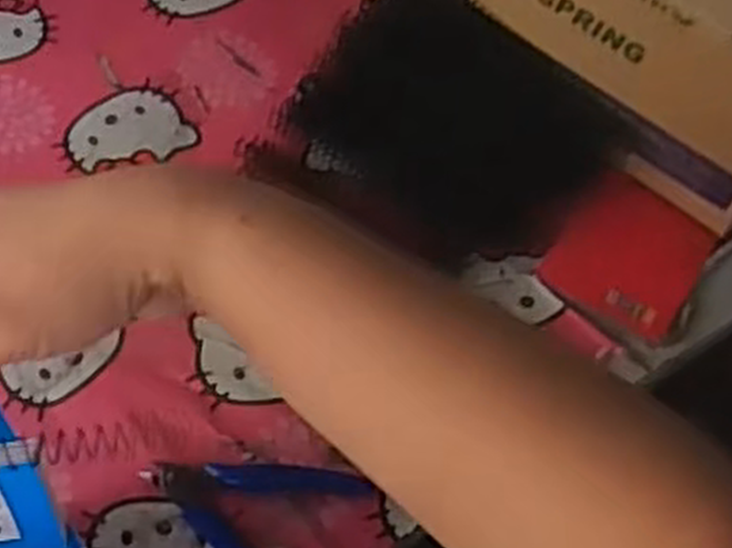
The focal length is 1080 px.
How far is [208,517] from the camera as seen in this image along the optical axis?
0.566 metres

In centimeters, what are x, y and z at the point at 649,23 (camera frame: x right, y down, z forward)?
(15.4, -13.7, 62.2)

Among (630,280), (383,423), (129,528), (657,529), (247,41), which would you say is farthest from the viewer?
(247,41)

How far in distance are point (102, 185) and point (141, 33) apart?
0.428 metres

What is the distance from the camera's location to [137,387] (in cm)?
60.8

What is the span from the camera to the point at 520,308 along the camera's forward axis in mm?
654

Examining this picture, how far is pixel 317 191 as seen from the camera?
27.31 inches

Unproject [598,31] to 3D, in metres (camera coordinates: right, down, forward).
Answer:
(0.131, -0.138, 0.644)

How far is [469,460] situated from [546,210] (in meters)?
0.335

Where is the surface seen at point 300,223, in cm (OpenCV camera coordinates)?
(-2.1, -1.6, 34.4)

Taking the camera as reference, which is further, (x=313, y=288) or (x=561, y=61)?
(x=561, y=61)

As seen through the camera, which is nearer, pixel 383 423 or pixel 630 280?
pixel 383 423

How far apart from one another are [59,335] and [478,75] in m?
0.390

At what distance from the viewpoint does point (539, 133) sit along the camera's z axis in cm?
66.6

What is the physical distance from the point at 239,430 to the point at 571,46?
0.973 ft

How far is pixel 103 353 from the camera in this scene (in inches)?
24.13

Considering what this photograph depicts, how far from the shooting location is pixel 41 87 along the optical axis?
0.712 m

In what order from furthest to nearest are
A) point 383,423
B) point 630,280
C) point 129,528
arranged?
point 630,280 > point 129,528 > point 383,423

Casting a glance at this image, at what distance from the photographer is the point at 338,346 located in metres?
0.356

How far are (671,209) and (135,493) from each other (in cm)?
35.5

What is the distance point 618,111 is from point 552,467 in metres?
0.369

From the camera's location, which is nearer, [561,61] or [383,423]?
[383,423]

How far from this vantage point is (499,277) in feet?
2.173
